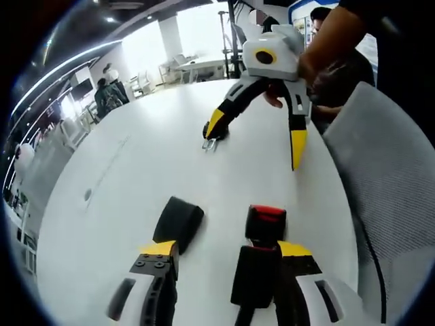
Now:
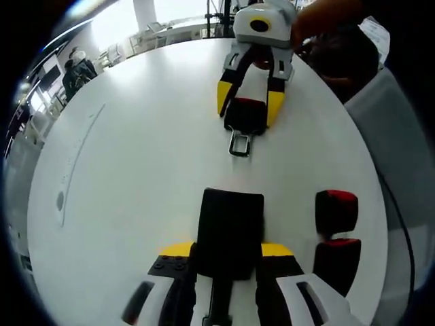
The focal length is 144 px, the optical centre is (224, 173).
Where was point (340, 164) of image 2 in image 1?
[291, 188]
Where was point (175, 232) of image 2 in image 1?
[156, 219]
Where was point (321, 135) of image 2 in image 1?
[277, 165]
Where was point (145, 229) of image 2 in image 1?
[140, 216]
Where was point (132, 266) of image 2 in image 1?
[126, 237]
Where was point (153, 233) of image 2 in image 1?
[144, 219]
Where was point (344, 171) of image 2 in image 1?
[295, 194]
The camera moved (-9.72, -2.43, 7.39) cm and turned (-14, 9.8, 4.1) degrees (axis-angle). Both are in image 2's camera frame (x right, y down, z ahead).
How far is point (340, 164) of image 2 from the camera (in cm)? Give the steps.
In image 1: (291, 188)
Lens distortion: too large to triangulate
Depth ≈ 15.9 cm
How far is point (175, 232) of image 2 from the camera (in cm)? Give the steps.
In image 1: (156, 219)
Lens distortion: too large to triangulate
Depth ≈ 13.0 cm
